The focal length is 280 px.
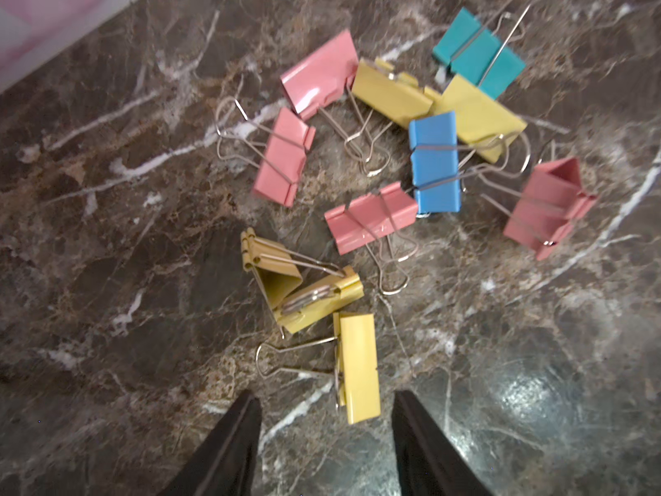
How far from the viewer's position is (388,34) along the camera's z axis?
0.186m

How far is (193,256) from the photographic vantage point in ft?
0.570

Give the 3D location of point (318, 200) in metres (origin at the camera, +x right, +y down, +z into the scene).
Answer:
(-0.008, -0.028, 0.176)

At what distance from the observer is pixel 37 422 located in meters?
0.167

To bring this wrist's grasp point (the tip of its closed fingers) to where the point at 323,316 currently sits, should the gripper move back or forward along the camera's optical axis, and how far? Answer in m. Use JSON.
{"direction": "forward", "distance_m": 0.068}

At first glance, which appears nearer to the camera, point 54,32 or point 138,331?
point 138,331

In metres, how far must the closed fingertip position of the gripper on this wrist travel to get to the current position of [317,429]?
0.086

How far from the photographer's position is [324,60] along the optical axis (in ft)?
0.549

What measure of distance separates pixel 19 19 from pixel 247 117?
16.4 cm

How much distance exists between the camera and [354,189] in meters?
0.176

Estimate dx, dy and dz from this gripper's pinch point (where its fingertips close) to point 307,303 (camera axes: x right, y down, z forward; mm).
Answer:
(-11, -22, 53)

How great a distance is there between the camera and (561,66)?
0.600 feet

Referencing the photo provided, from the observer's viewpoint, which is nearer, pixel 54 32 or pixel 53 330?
pixel 53 330

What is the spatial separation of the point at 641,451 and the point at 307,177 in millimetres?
248

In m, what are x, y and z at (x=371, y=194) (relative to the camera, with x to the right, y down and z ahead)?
(0.025, -0.031, 0.171)

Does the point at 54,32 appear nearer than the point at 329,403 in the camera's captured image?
No

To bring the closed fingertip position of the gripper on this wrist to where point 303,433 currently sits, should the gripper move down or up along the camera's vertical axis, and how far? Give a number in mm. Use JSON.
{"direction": "down", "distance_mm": 53}

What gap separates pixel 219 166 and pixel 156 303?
0.089m

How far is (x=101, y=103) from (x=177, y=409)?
0.631ft

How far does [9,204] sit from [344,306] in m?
0.226

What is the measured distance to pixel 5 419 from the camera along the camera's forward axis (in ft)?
0.547

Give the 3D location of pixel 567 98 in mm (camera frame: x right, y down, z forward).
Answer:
(153, -91, 181)

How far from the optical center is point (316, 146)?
0.587 feet

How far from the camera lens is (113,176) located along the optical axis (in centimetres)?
17.8

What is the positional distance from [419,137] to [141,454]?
239 mm
